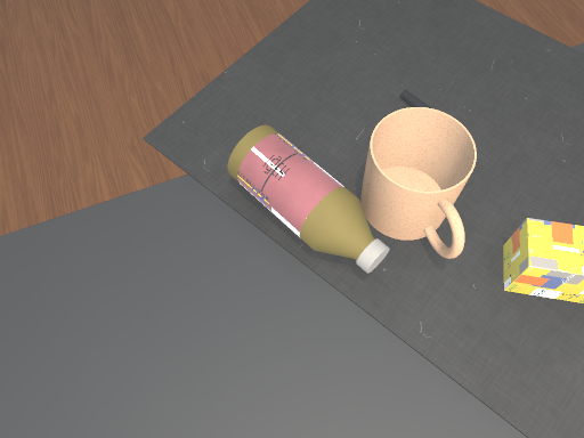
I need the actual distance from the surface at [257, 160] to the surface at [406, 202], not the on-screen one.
14 centimeters.
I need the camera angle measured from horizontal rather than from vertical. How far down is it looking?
62 deg.
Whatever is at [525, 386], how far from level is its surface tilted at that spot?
0 deg.
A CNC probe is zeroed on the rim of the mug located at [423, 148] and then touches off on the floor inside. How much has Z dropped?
9 centimeters.
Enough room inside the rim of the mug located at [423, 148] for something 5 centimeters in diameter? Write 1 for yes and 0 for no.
1
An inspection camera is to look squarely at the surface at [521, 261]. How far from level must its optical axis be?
0 deg.
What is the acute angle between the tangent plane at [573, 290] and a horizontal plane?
90 deg.
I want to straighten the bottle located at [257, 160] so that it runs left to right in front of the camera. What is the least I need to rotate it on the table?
45 deg.
